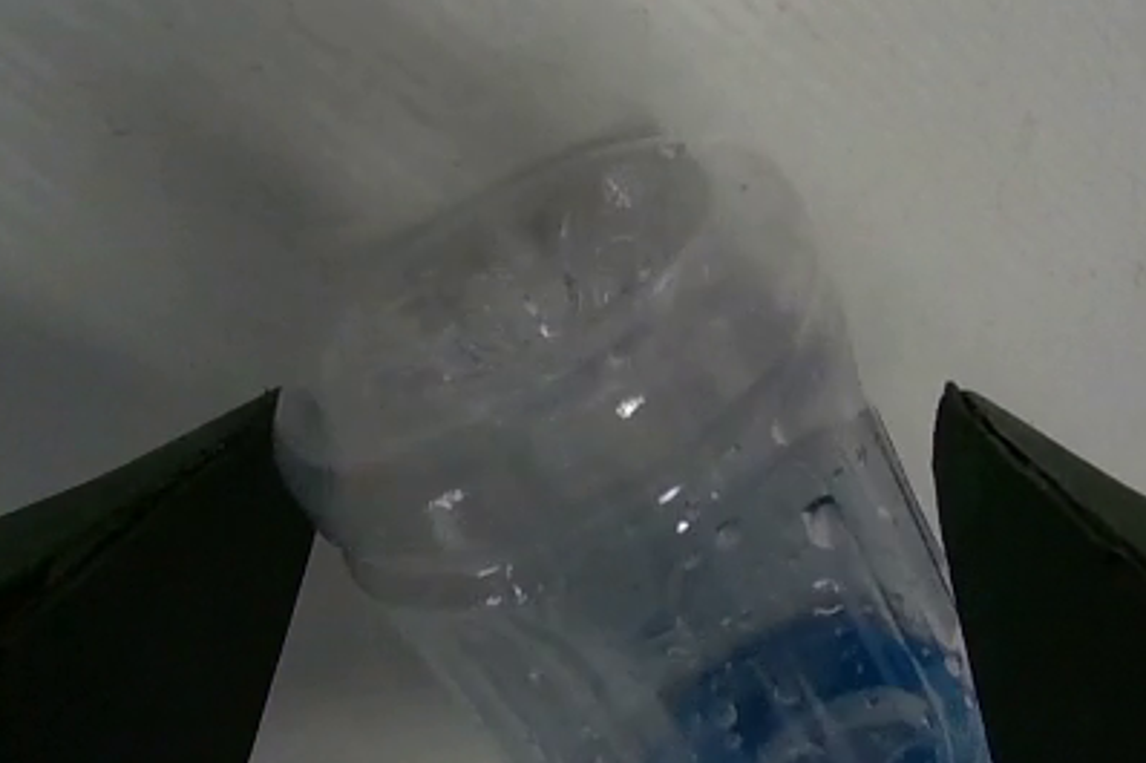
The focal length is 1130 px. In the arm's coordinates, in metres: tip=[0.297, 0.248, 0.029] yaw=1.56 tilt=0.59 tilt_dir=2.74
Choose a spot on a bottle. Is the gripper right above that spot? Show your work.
Bottle: at (580, 430)
Where the gripper would land: (623, 405)
Offset right in the image ≈ -0.006 m
Offset up in the image ≈ -0.003 m
Image right, in the arm's axes = (cos(yaw), sin(yaw)) = (cos(1.56), sin(1.56)) = (0.011, 1.000)
Image up, in the arm's axes = (-sin(yaw), cos(yaw)) = (-1.000, 0.011)
Move = offset right × image right + offset up × image up = -0.006 × (0.011, 1.000) + (-0.003) × (-1.000, 0.011) = (0.003, -0.006) m
Goal = tip + move = (0.297, 0.248) + (0.003, -0.006) = (0.300, 0.242) m
Length of the move = √(0.003² + (-0.006)²) = 0.007 m
Lined up (within 0.02 m)? 0.007 < 0.02, so yes
